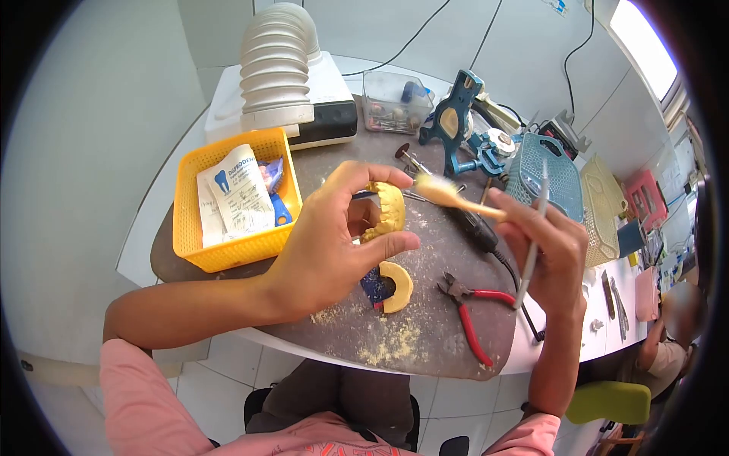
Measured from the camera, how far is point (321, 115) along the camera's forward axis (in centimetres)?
25.0

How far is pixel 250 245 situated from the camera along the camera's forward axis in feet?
0.626

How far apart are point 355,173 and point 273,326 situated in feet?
0.543

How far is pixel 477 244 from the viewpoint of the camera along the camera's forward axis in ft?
0.866

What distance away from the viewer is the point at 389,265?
236 mm

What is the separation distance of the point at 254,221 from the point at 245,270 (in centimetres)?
5.3

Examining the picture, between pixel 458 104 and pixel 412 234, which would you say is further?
pixel 458 104

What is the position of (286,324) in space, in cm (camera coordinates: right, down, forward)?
(-6.8, 8.9, 21.4)

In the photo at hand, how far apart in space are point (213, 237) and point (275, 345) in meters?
0.136

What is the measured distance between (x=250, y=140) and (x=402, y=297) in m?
0.239

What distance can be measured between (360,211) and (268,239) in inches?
3.32

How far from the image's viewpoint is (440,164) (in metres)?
0.321

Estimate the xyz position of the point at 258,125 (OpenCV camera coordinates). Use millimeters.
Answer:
(-72, -81, 149)

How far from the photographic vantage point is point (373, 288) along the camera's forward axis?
0.237m

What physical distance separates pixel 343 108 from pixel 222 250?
0.207 metres

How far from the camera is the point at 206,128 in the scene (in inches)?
8.73

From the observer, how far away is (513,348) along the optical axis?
22.4 cm

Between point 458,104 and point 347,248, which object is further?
point 458,104

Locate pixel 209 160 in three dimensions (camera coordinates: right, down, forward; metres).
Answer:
(-0.175, -0.089, 0.230)

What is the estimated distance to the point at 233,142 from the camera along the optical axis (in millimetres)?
228
